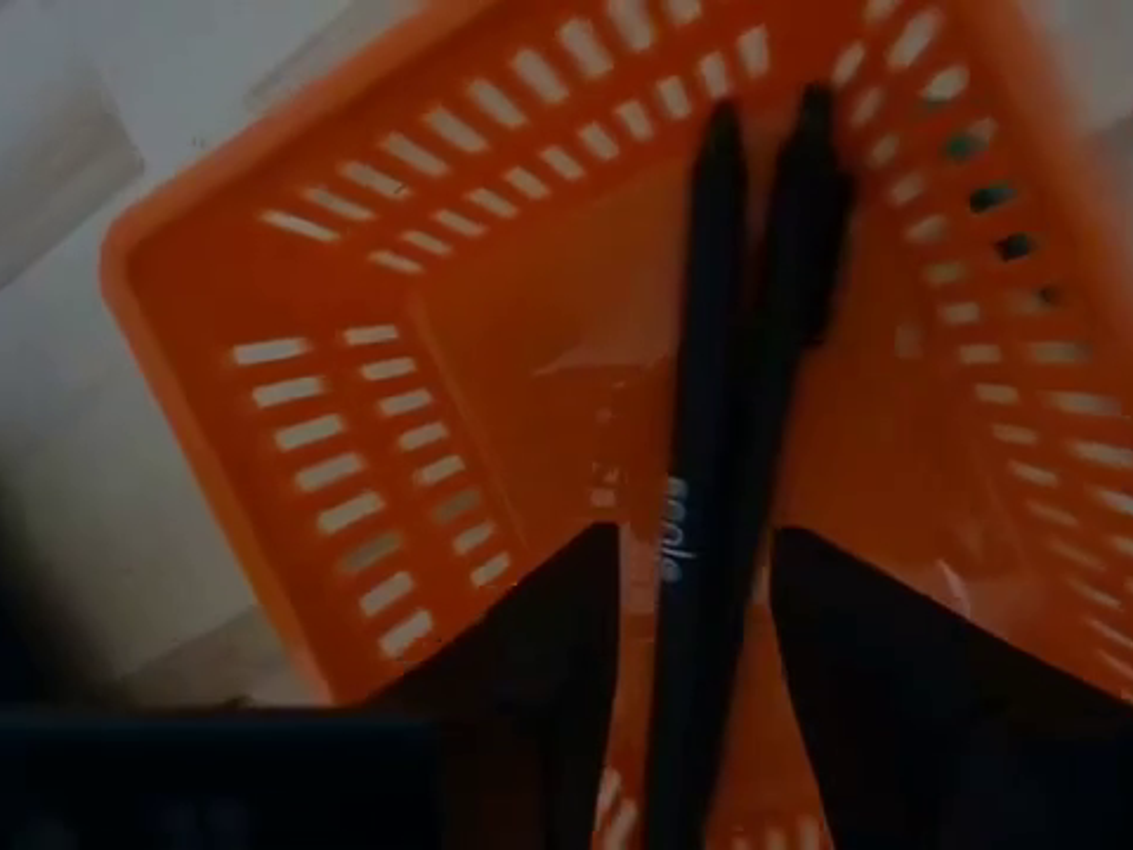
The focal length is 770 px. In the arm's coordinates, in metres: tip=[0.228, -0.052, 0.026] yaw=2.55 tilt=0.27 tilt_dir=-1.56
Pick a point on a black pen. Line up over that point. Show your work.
Black pen: at (688, 473)
Going straight down, the gripper lands at: (715, 521)
Gap right in the picture ≈ -0.006 m
Gap up in the picture ≈ 0.008 m
Picture right, in the arm's axes = (cos(yaw), sin(yaw)) = (cos(2.55), sin(2.55)) = (-0.830, 0.558)
Picture up, in the arm's axes = (-sin(yaw), cos(yaw)) = (-0.558, -0.830)
Move = gap right × picture right + gap up × picture up = -0.006 × (-0.830, 0.558) + 0.008 × (-0.558, -0.830) = (0.001, -0.010) m
New position = tip + move = (0.228, -0.052) + (0.001, -0.010) = (0.229, -0.062) m
Length of the move = √(0.001² + (-0.010)²) = 0.010 m
Lined up already (within 0.02 m)? 0.010 < 0.02, so yes
